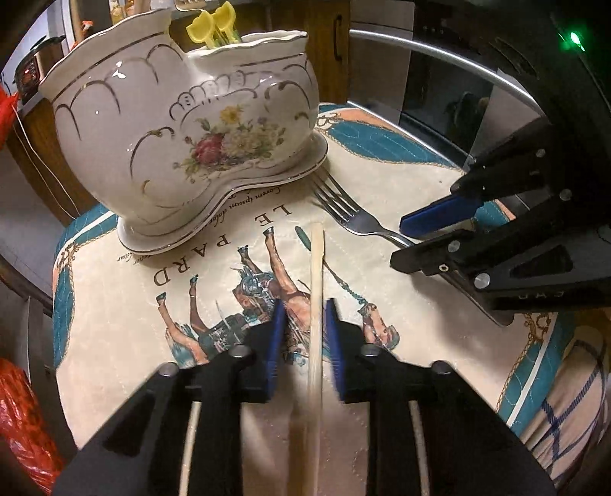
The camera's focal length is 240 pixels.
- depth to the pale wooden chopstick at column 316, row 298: 129 mm
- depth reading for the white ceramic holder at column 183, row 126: 95 mm
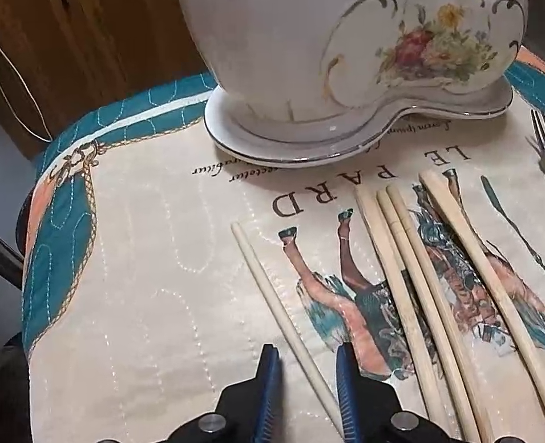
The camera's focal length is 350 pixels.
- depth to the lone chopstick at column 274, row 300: 136 mm
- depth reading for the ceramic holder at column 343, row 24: 105 mm
